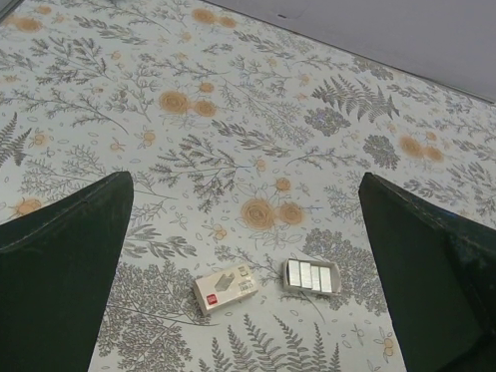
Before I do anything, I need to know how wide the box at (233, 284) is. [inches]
1.2

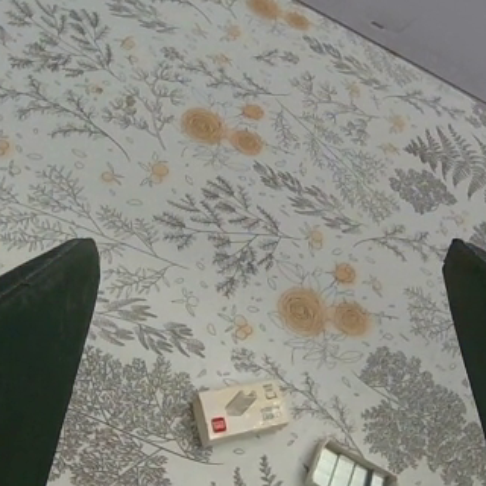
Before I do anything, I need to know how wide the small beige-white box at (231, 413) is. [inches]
1.2

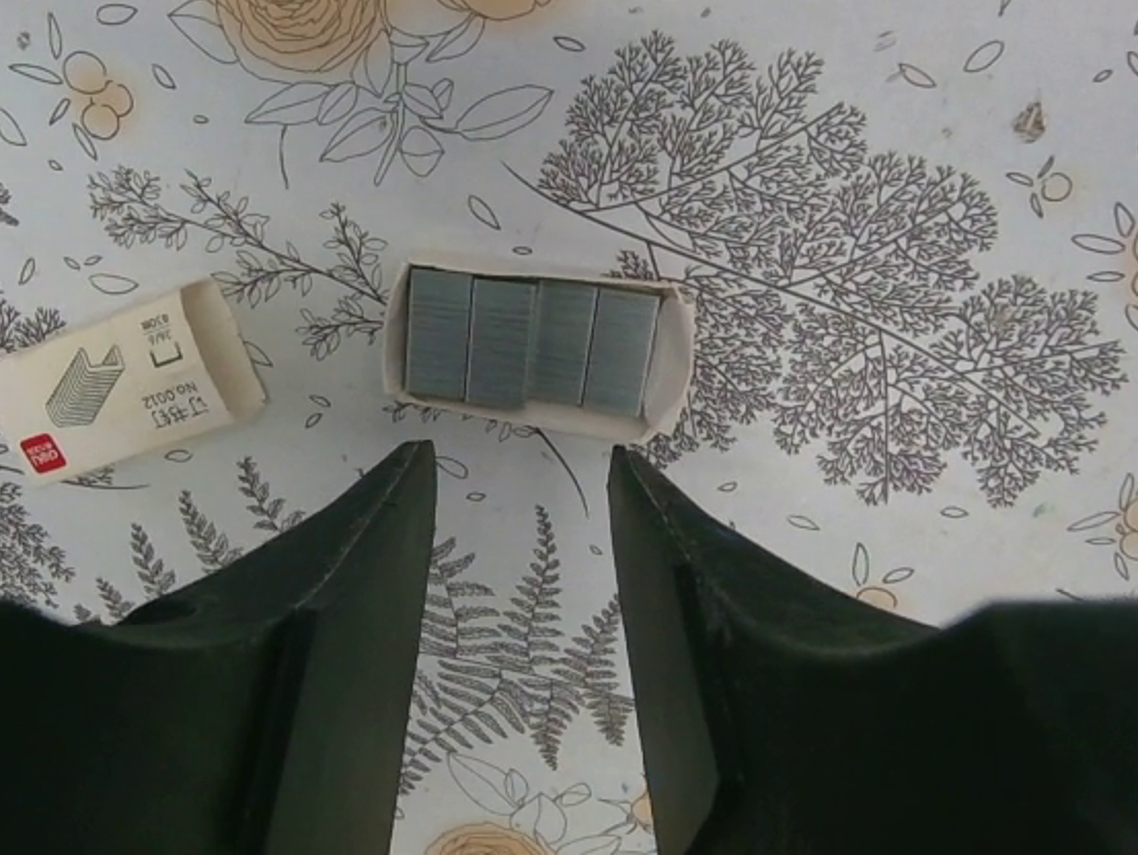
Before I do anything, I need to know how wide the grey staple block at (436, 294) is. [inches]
0.5

